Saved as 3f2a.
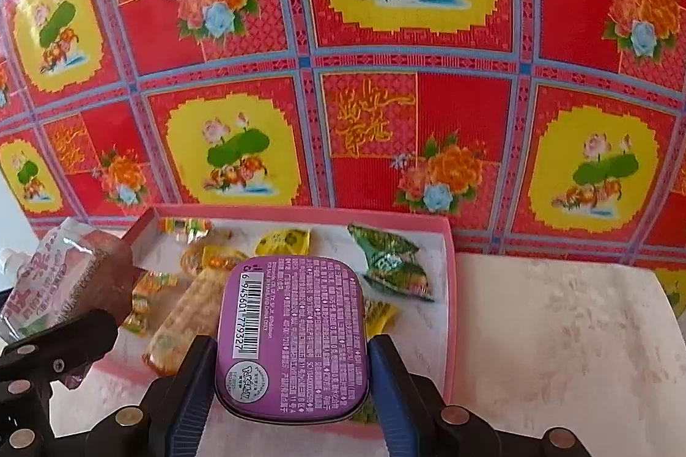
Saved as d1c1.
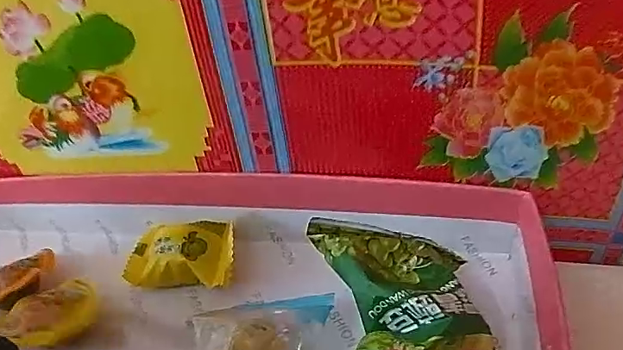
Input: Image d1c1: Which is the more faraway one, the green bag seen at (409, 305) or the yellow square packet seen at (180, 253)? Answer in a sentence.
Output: Measured from the camera, the farther of the green bag seen at (409, 305) and the yellow square packet seen at (180, 253) is the yellow square packet.
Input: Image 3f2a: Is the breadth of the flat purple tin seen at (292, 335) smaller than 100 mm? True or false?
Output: true
